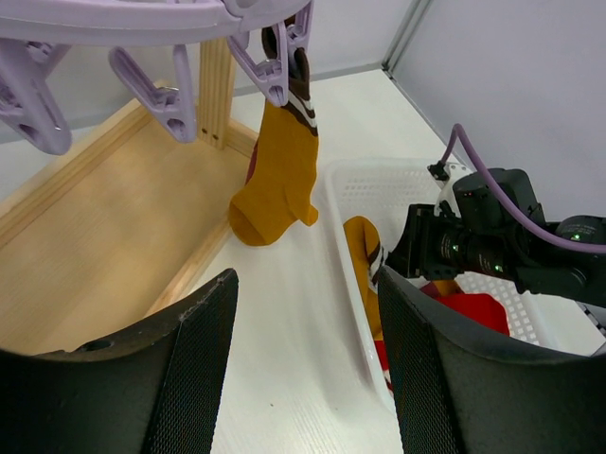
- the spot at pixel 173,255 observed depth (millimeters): 507
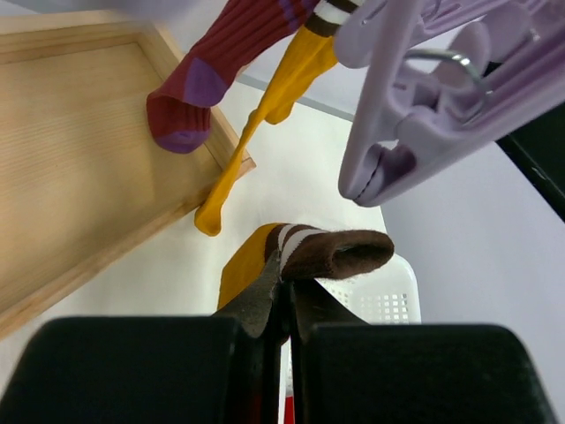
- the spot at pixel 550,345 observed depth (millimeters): 585
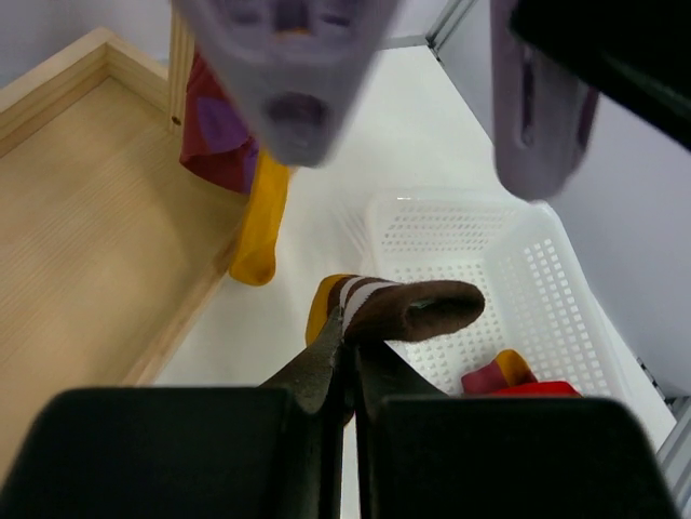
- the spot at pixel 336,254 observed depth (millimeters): 481
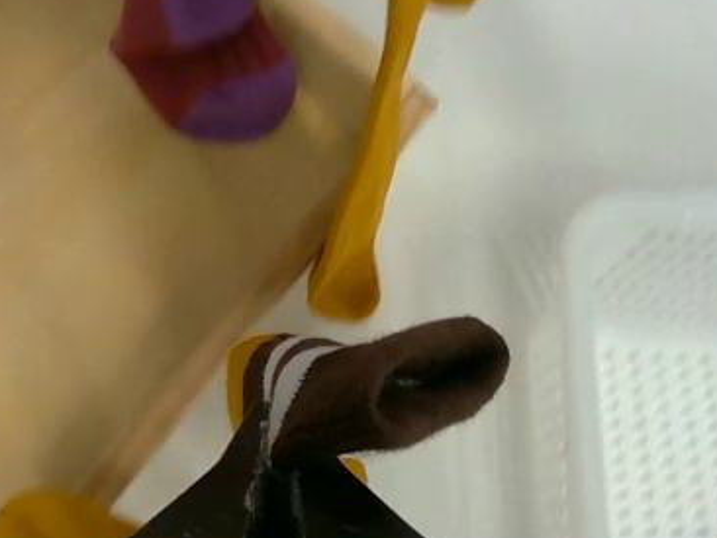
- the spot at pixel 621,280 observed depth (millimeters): 394
